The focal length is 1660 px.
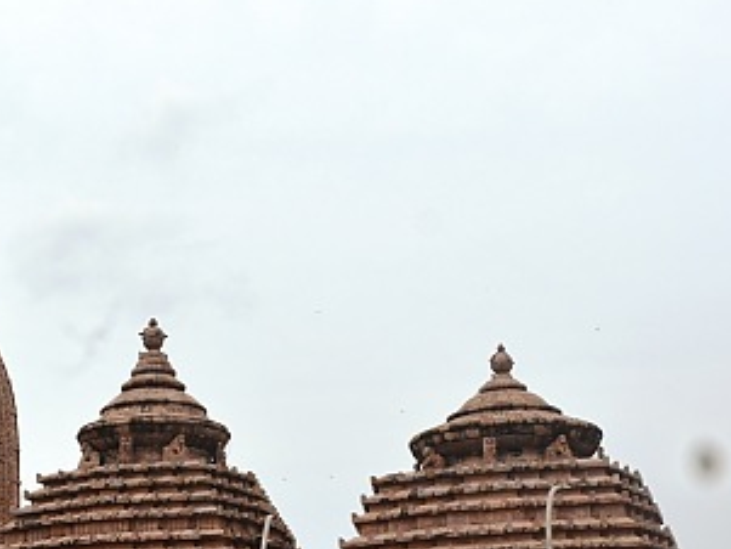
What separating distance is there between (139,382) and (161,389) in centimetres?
58

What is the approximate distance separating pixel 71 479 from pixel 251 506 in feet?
12.2

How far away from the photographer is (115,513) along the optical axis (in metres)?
32.5

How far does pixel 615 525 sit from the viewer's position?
2894 centimetres

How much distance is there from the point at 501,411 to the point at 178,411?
24.3ft

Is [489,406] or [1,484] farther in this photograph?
[1,484]

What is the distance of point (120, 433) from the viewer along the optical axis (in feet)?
114

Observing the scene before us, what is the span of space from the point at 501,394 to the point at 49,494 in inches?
368

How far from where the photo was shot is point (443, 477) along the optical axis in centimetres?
3059

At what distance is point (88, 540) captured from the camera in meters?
32.2

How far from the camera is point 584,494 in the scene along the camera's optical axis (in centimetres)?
2949

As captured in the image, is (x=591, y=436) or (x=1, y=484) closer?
(x=591, y=436)

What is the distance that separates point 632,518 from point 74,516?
11.0 metres

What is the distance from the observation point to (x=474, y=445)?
104 ft

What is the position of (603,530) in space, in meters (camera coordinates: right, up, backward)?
(4.13, -4.46, -28.90)

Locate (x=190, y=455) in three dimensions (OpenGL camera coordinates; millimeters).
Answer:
(-3689, -3826, -34865)

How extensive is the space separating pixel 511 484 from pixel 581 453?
2800mm

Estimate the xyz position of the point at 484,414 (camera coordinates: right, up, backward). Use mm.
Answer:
(2270, -2683, -31822)

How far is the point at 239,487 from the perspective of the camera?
34126mm

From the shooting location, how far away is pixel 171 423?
114 feet
